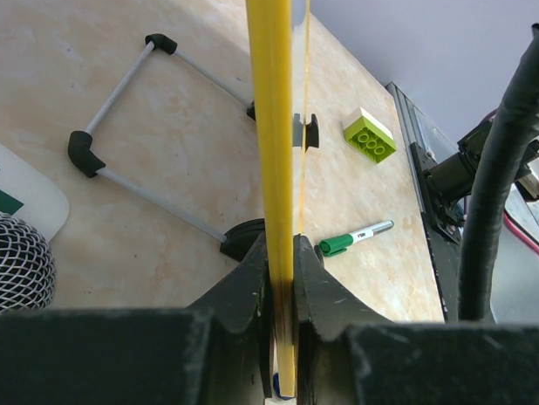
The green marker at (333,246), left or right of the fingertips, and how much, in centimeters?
4.2 centimeters right
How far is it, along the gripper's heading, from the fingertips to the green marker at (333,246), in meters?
About 0.085 meters
